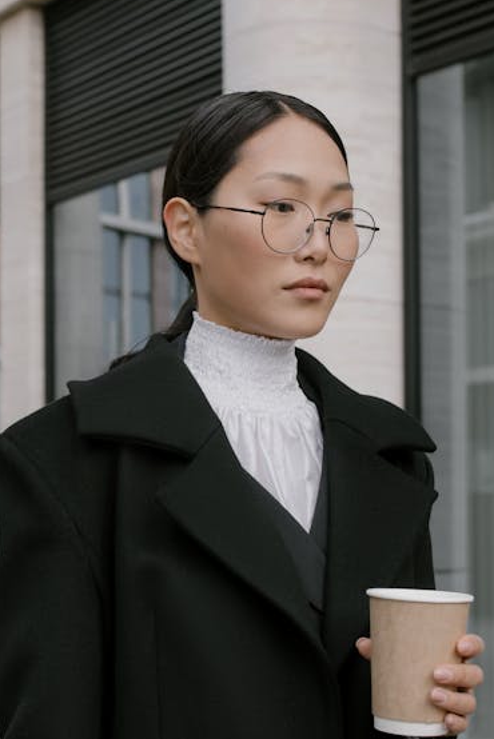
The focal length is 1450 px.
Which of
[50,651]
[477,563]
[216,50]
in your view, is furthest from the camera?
[216,50]

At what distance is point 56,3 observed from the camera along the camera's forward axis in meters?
10.6

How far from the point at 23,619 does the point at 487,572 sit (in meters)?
5.95

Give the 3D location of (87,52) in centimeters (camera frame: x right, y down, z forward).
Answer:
(-110, -217, 1019)

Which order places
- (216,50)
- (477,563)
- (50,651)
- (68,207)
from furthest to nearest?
(68,207), (216,50), (477,563), (50,651)

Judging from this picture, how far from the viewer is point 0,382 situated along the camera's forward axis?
10.9 metres

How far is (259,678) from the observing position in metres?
1.61

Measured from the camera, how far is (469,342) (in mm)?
7523

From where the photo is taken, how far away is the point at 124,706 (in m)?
1.62

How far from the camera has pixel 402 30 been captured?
7603 millimetres

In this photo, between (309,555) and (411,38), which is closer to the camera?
(309,555)

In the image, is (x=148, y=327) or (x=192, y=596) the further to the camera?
(x=148, y=327)

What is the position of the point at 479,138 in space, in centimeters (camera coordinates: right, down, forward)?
(119, -118, 752)

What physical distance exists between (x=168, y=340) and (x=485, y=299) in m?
5.74

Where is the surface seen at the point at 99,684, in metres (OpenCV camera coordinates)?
(-0.17, 0.35, 1.61)

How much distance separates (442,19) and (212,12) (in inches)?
75.3

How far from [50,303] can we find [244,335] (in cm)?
901

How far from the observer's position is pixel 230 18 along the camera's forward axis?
24.9 ft

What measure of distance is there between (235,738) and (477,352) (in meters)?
6.01

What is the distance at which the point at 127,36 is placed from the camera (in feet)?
32.0

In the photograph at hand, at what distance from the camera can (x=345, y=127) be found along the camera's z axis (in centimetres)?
735

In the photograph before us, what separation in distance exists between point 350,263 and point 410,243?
19.3 feet

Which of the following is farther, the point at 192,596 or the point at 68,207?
the point at 68,207
